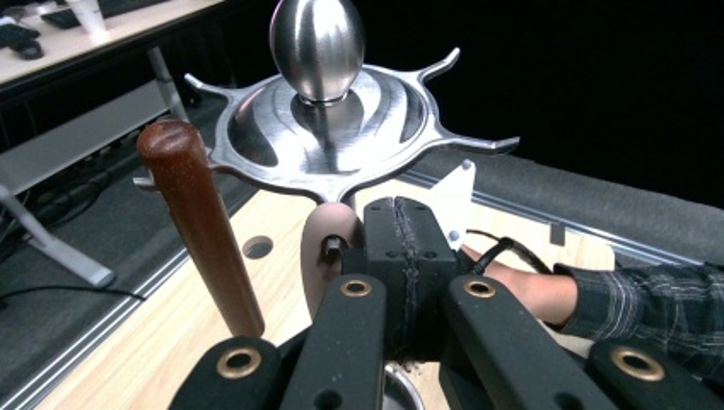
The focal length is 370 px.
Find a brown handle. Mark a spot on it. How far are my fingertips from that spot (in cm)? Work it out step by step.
Where the fingertips would meet: pixel (393, 229), depth ≈ 11.4 cm
Brown handle: pixel (171, 149), depth ≈ 11.0 cm
Ahead = object depth - fingertip depth = 11.0 - 11.4 = -0.4 cm
Right of the fingertips ≈ -6.6 cm
Down from the fingertips ≈ -2.4 cm
Distance = sqrt(ahead^2 + right^2 + down^2) = sqrt((-0.4)^2 + (-6.6)^2 + (-2.4)^2) = 7.0 cm
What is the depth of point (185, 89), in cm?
225.7
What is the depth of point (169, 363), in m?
0.471
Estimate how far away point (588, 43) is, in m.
1.112
